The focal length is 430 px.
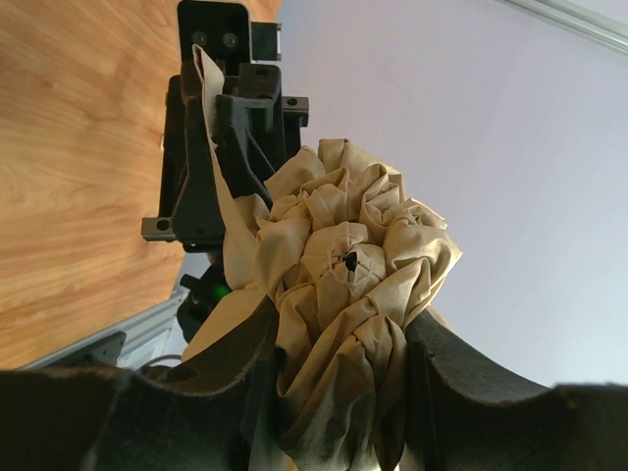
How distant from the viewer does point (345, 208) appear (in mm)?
121

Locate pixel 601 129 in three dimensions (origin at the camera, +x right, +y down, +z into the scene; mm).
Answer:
(521, -194, 724)

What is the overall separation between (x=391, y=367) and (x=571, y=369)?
32.73 inches

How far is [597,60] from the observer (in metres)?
0.72

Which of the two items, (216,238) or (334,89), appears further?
(334,89)

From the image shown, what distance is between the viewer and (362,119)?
766mm

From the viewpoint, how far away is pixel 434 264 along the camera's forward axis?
111 mm

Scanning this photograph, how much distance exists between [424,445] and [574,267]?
0.81 meters

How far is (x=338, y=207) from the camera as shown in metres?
0.12

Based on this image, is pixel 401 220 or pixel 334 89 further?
pixel 334 89

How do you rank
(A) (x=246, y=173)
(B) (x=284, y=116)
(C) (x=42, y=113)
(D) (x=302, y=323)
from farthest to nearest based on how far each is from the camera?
(C) (x=42, y=113) > (B) (x=284, y=116) > (A) (x=246, y=173) > (D) (x=302, y=323)

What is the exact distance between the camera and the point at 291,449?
0.09 m

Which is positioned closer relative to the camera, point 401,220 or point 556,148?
point 401,220

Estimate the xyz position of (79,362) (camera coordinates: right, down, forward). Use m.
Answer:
(-0.270, 0.147, 0.511)

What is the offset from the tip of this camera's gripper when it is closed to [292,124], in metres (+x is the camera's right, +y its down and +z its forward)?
(-0.024, -0.085, 0.105)

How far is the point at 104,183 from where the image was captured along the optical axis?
17.38 inches

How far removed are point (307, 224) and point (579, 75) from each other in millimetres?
825

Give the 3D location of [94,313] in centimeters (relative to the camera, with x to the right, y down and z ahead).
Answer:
(-26.0, 9.3, 52.6)

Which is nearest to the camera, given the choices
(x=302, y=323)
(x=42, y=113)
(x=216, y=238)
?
(x=302, y=323)

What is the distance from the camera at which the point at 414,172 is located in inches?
29.96

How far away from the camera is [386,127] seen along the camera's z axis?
2.503ft

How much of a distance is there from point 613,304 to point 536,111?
38.6cm

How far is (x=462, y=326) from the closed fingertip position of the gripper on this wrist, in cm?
68.7

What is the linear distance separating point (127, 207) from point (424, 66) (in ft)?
1.82

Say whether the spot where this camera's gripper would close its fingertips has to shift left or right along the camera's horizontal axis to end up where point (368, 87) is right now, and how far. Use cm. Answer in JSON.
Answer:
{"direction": "right", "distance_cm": 8.8}

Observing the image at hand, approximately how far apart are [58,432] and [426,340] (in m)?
0.07

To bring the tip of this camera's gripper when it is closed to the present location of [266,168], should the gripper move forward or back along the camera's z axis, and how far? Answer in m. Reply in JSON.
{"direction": "forward", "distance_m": 0.032}
